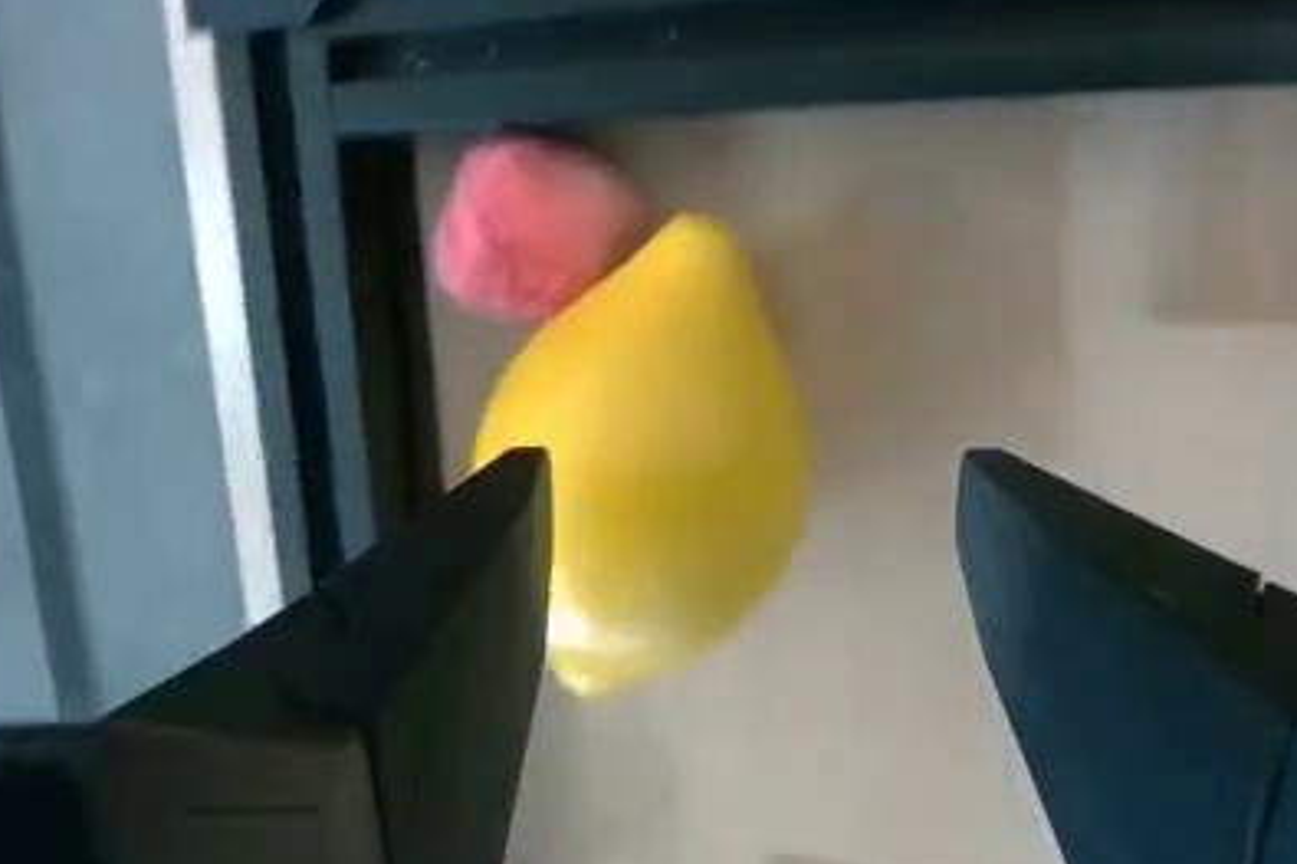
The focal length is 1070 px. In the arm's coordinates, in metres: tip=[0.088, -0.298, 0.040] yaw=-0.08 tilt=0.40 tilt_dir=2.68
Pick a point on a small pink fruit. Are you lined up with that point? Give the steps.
Small pink fruit: pixel (530, 228)
Spot straight below the gripper: (876, 386)
Offset right in the picture ≈ -0.042 m
Offset up in the picture ≈ 0.023 m
Picture right, in the arm's axes = (cos(yaw), sin(yaw)) = (cos(-0.08), sin(-0.08)) = (0.997, -0.080)
Picture up, in the arm's axes = (-sin(yaw), cos(yaw)) = (0.080, 0.997)
Move = offset right × picture right + offset up × picture up = -0.042 × (0.997, -0.080) + 0.023 × (0.080, 0.997) = (-0.040, 0.026) m
Target = tip + move = (0.088, -0.298) + (-0.040, 0.026) = (0.048, -0.272) m
Length of the move = √((-0.040)² + 0.026²) = 0.048 m
Lined up (within 0.02 m)? 0.048 ≥ 0.02, so no
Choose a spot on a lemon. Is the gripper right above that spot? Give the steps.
Lemon: pixel (658, 464)
Spot straight below the gripper: (876, 386)
Offset right in the picture ≈ -0.019 m
Offset up in the picture ≈ -0.003 m
Picture right, in the arm's axes = (cos(yaw), sin(yaw)) = (cos(-0.08), sin(-0.08)) = (0.997, -0.080)
Picture up, in the arm's axes = (-sin(yaw), cos(yaw)) = (0.080, 0.997)
Move = offset right × picture right + offset up × picture up = -0.019 × (0.997, -0.080) + (-0.003) × (0.080, 0.997) = (-0.019, -0.001) m
Target = tip + move = (0.088, -0.298) + (-0.019, -0.001) = (0.069, -0.299) m
Length of the move = √((-0.019)² + (-0.001)²) = 0.019 m
Lined up (within 0.02 m)? 0.019 < 0.02, so yes
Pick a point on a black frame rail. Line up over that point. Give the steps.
Black frame rail: pixel (1016, 1)
Spot straight below the gripper: (876, 386)
Offset right in the picture ≈ 0.017 m
Offset up in the picture ≈ 0.051 m
Picture right, in the arm's axes = (cos(yaw), sin(yaw)) = (cos(-0.08), sin(-0.08)) = (0.997, -0.080)
Picture up, in the arm's axes = (-sin(yaw), cos(yaw)) = (0.080, 0.997)
Move = offset right × picture right + offset up × picture up = 0.017 × (0.997, -0.080) + 0.051 × (0.080, 0.997) = (0.021, 0.049) m
Target = tip + move = (0.088, -0.298) + (0.021, 0.049) = (0.109, -0.249) m
Length of the move = √(0.021² + 0.049²) = 0.053 m
Lined up before the move (within 0.02 m)? 0.053 ≥ 0.02, so no
